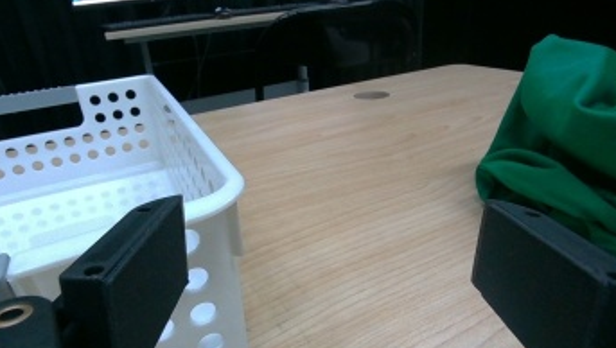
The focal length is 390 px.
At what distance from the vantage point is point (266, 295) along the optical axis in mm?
196

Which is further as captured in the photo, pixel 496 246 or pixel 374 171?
pixel 374 171

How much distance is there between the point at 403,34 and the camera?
1.010 metres

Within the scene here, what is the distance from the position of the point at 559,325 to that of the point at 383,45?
3.385 feet

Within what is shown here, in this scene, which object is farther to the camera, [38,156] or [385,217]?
[38,156]

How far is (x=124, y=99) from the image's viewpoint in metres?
0.344

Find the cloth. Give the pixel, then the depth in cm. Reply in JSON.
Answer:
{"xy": [593, 142], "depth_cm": 18.8}

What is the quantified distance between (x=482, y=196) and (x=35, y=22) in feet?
6.400

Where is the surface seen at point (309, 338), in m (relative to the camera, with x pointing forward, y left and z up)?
(0.169, -0.001, -0.072)

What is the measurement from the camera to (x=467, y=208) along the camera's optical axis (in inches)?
10.21

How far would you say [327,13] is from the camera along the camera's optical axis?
0.953 m

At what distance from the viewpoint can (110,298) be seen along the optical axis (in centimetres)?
5.9

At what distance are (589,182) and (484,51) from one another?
1537mm

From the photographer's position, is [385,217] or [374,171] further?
[374,171]

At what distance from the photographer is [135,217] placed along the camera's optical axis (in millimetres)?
79

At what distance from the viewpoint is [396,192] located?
0.944 feet

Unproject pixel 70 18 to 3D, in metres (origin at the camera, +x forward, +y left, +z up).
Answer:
(1.667, 1.031, 0.675)

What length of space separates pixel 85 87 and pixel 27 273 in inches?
11.31
